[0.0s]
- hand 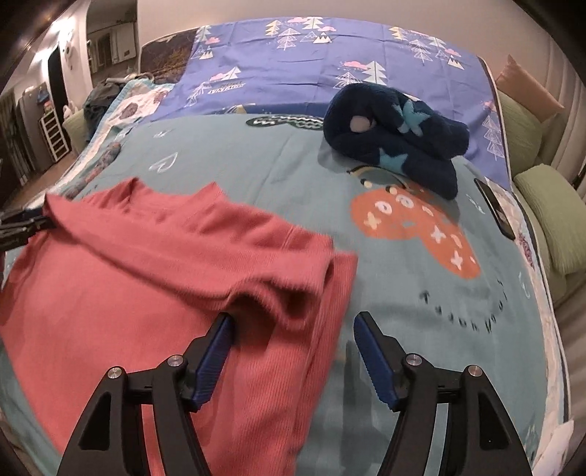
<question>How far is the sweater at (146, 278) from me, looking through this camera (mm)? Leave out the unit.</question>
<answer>128</answer>
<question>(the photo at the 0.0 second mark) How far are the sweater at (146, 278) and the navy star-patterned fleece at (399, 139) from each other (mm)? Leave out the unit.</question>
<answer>293</answer>
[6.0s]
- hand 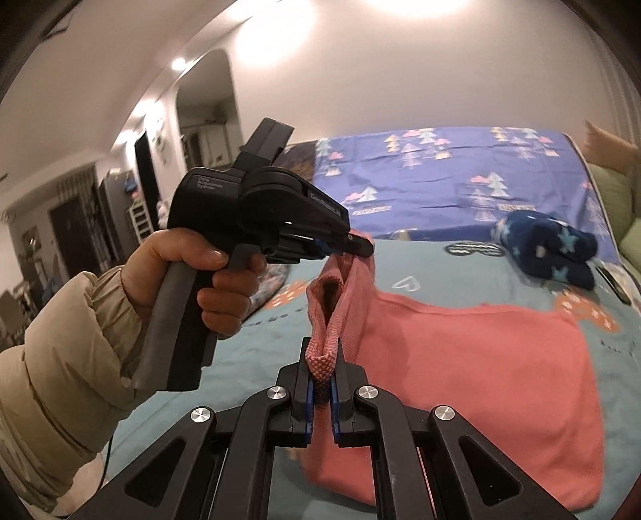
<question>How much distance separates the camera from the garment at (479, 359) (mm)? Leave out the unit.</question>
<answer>183</answer>
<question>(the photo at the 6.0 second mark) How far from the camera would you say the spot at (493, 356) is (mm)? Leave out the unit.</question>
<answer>181</answer>
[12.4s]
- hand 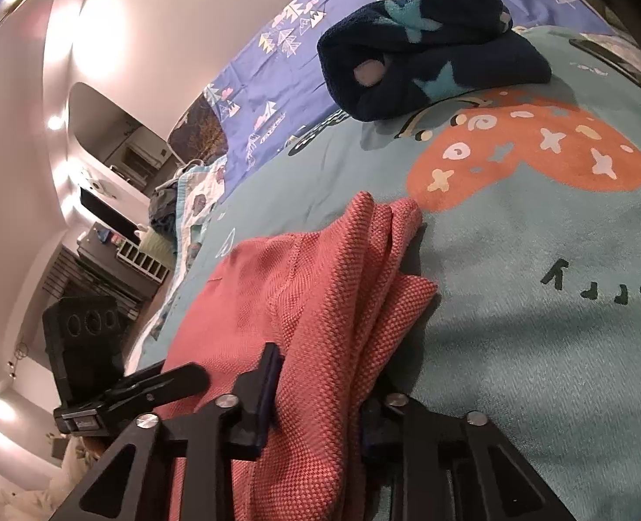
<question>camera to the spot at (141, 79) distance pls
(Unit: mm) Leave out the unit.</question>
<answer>1144</answer>
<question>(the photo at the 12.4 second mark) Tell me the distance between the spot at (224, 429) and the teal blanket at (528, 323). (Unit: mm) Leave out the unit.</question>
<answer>99</answer>
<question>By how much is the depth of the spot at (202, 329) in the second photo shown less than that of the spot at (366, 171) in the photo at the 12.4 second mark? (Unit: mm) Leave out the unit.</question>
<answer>73</answer>
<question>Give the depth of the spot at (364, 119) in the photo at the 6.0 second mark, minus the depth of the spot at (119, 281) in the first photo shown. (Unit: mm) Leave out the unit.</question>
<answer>1078</answer>
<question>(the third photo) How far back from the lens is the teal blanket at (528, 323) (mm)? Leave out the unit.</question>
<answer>66</answer>
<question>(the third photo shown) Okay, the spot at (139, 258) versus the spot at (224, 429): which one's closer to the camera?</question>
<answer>spot at (224, 429)</answer>
